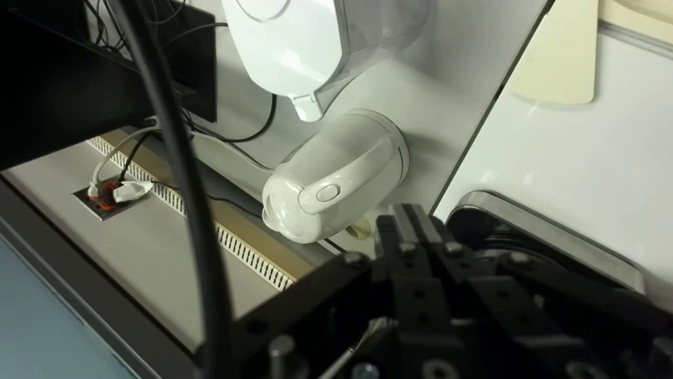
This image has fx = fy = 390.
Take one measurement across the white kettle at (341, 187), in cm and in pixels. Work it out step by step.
Physical size: about 14.2 cm
Edge pixels: (305, 144), (364, 214)
Size in the image = sqrt((364 - 305)^2 + (214 - 144)^2) = 92 px
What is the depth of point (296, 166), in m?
0.530
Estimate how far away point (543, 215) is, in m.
0.434
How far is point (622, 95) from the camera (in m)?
0.365
